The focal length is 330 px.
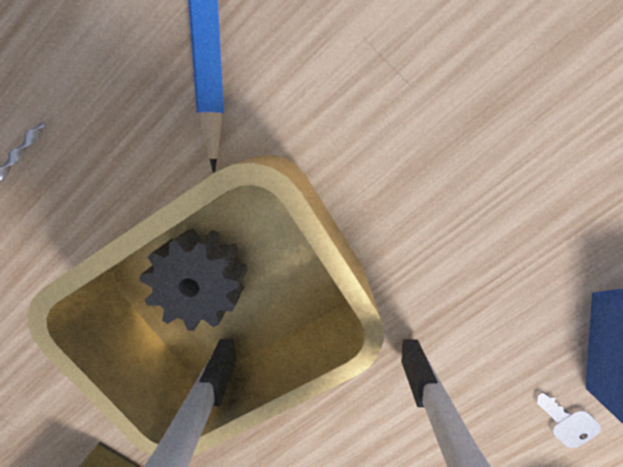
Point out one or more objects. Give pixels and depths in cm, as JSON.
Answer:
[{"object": "tray", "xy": [267, 324], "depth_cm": 14.4}, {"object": "gear", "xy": [200, 269], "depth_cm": 11.9}, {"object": "pencil", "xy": [207, 71], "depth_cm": 11.0}, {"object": "key", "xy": [568, 421], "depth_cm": 15.6}]

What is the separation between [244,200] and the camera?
12.9 cm

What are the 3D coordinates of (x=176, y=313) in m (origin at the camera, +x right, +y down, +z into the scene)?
(-0.051, 0.030, 0.125)

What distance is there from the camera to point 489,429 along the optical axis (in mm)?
162

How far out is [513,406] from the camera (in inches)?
6.21

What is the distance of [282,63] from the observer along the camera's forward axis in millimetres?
118

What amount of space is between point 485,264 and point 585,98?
69mm

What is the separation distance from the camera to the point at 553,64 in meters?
0.116

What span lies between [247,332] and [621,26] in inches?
7.04

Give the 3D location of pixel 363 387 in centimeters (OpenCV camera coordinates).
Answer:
(2.5, 7.3, 15.7)

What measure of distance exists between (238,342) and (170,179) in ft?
0.249

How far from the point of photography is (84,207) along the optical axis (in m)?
0.134

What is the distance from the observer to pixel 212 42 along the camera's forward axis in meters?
0.109

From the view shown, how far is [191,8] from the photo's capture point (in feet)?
0.346
